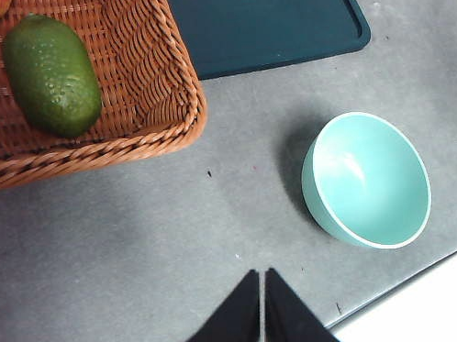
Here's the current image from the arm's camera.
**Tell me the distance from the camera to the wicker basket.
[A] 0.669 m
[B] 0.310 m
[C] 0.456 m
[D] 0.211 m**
B

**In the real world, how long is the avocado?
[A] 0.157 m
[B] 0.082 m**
B

